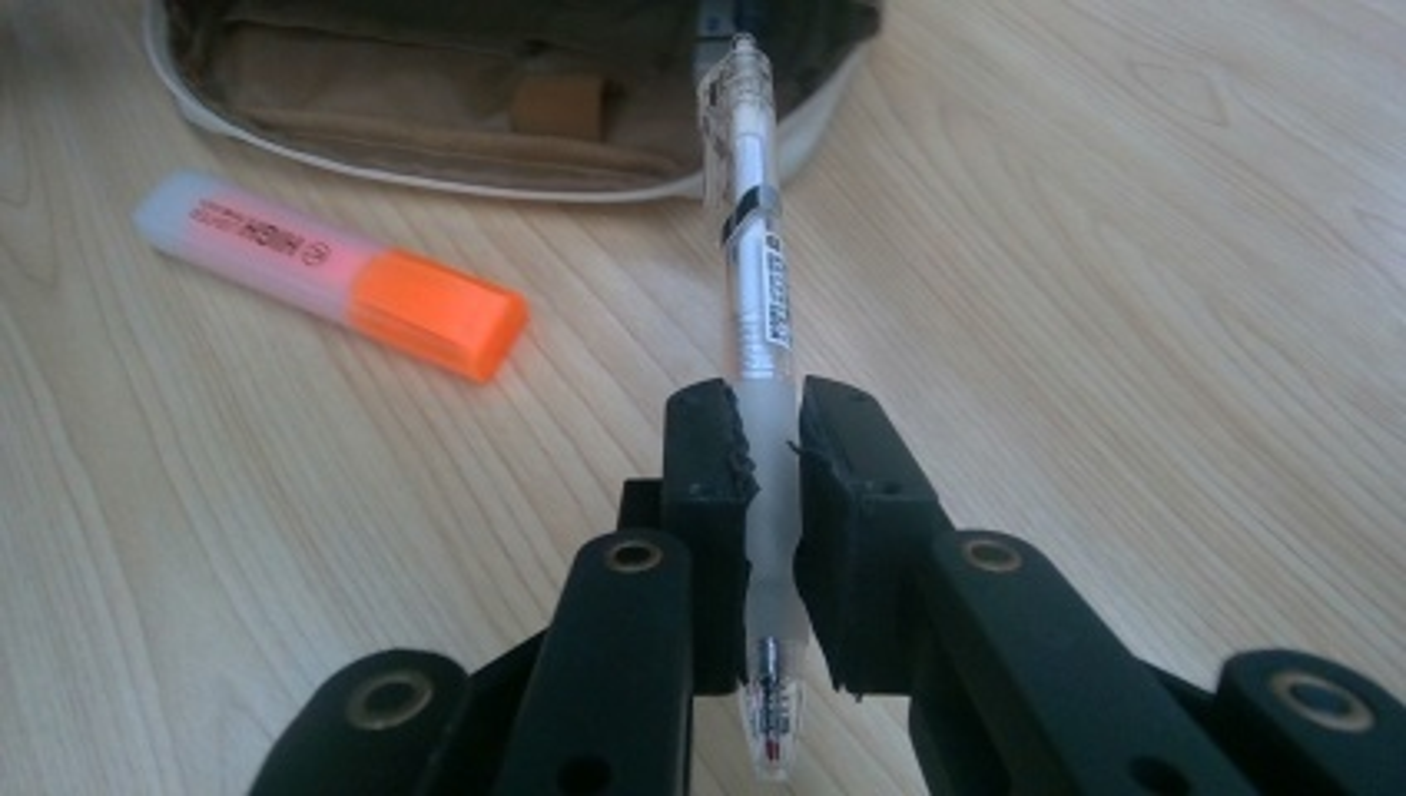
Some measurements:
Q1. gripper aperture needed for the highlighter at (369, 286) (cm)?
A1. Around 2.3 cm, I'd say.

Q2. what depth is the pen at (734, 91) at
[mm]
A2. Around 136 mm.

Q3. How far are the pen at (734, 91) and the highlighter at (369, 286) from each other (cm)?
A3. It's about 10.5 cm.

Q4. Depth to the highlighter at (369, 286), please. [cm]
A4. Roughly 18.1 cm from the viewpoint.

